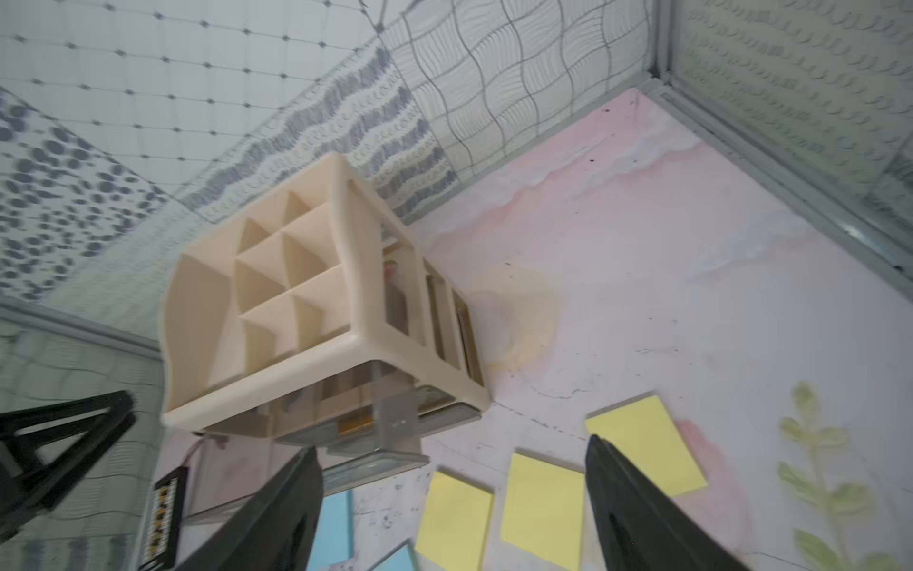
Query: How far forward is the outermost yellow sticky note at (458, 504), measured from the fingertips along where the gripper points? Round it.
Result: approx. 16 cm
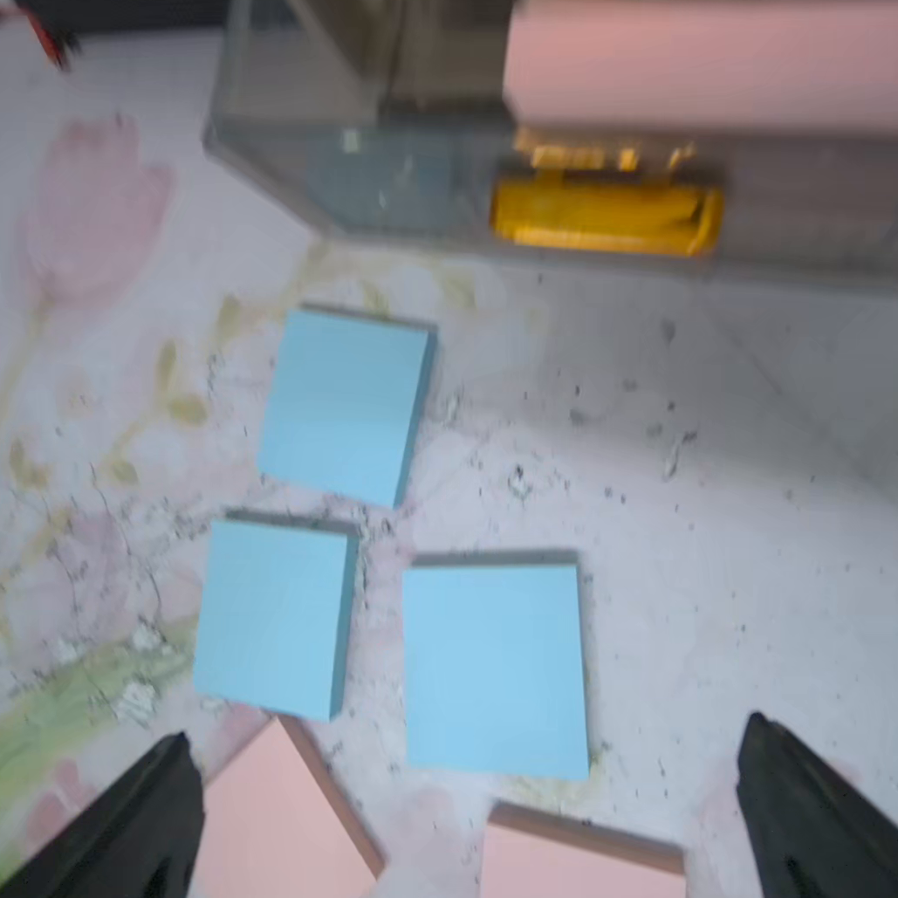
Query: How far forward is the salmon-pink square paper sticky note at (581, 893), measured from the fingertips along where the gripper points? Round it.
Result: approx. 6 cm
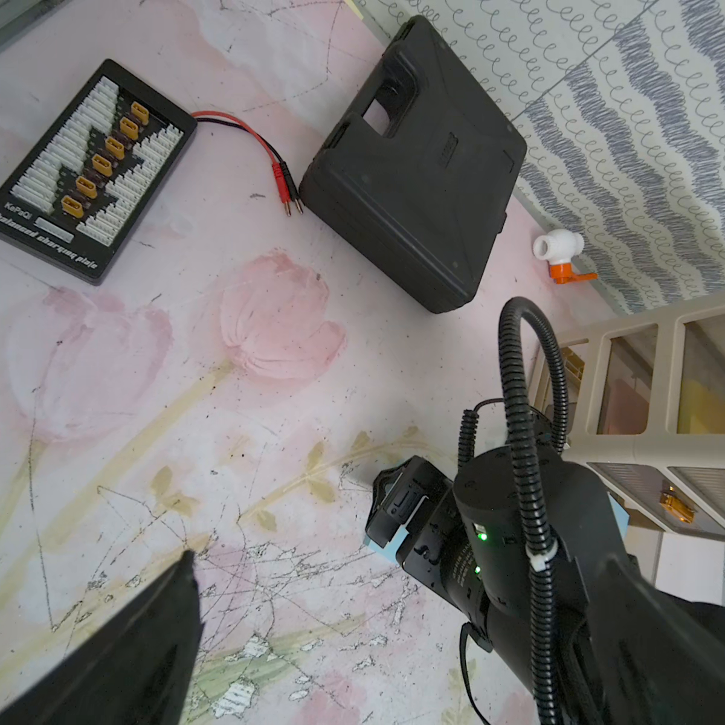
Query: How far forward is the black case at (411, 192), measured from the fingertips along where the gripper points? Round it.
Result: approx. 33 cm
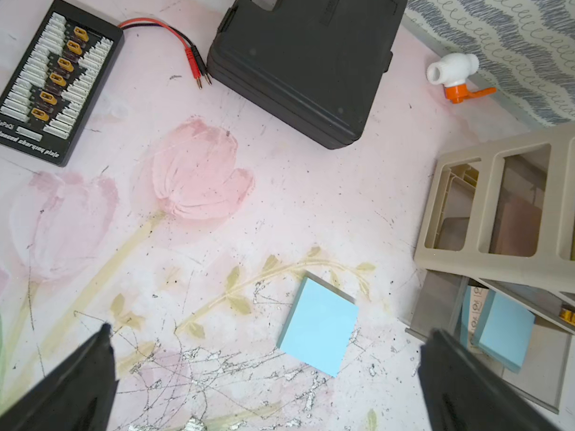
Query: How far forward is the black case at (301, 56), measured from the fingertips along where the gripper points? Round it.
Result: approx. 29 cm
